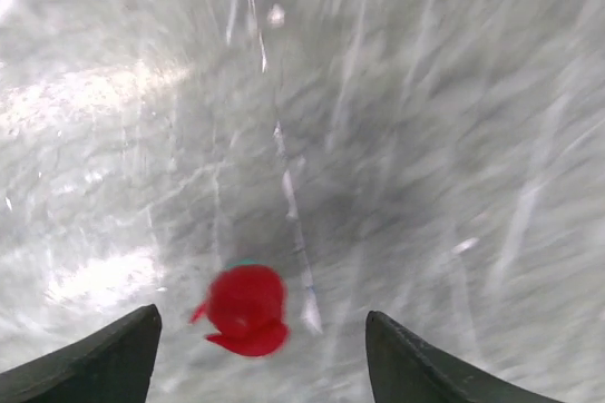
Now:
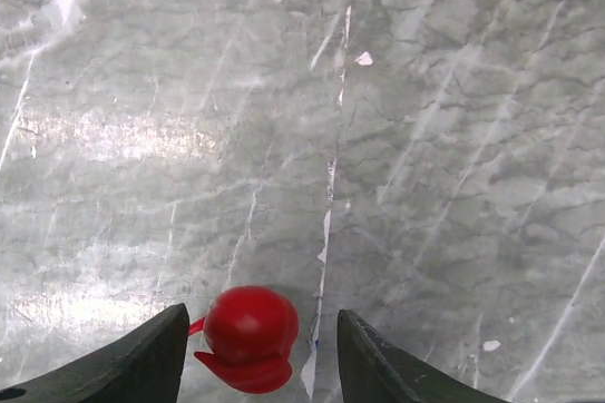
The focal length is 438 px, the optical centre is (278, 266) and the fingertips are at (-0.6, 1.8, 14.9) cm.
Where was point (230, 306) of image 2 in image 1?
[221, 294]
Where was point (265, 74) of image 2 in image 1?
[187, 62]
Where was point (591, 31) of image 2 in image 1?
out of view
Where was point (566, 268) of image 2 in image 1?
[523, 154]
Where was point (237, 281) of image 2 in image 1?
[225, 258]
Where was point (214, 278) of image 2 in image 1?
[205, 262]
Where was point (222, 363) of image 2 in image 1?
[230, 339]
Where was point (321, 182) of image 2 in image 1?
[272, 147]
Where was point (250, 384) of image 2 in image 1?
[258, 351]
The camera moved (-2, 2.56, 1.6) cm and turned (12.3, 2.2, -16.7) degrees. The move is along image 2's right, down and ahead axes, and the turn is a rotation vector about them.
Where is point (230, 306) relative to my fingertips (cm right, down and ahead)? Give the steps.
Same point in image 1: (221, 294)
Lens distortion: small
Without the rotation = (221, 294) rotated by (-12.3, -2.2, 16.7) degrees = (182, 369)
Shift in y = 369 − 306 = 63 px
Pixels from centre = 369 − 266 = 103 px
Depth = (focal length × move down − pixels from centre × move ahead) / shift = (438 × 2.56 − 103 × 1.6) / 63 = (1121.28 − 164.8) / 63 = 956.48 / 63 = 15.2 cm
Right of the camera = (x − centre x) × depth / focal length = (230 − 278) × 15.2 / 438 = -1.7 cm
Down from the camera = (y − centre y) × depth / focal length = (306 − 266) × 15.2 / 438 = 1.4 cm
From the fingertips = (right, down, depth) − fingertips = (-1.7, 1.4, 15.2) − (-0.6, 1.8, 14.9) = (-1.1, -0.4, 0.3) cm
Would closing now pinch that exact spot? yes
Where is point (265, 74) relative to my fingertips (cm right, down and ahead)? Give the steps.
Same point in image 1: (187, 62)
Lens distortion: small
Without the rotation = (187, 62) rotated by (-12.3, -2.2, 16.7) degrees = (222, 147)
Shift in y = 147 − 74 = 73 px
Pixels from centre = 147 − 266 = -119 px
Depth = (focal length × move down − pixels from centre × move ahead) / shift = (438 × 2.56 − (-119) × 1.6) / 73 = (1121.28 − (-190.4)) / 73 = 1311.68 / 73 = 18.0 cm
Right of the camera = (x − centre x) × depth / focal length = (265 − 278) × 18.0 / 438 = -0.5 cm
Down from the camera = (y − centre y) × depth / focal length = (74 − 266) × 18.0 / 438 = -7.9 cm
From the fingertips = (right, down, depth) − fingertips = (-0.5, -7.9, 18.0) − (-0.6, 1.8, 14.9) = (0.1, -9.7, 3.1) cm
Would closing now pinch that exact spot? no
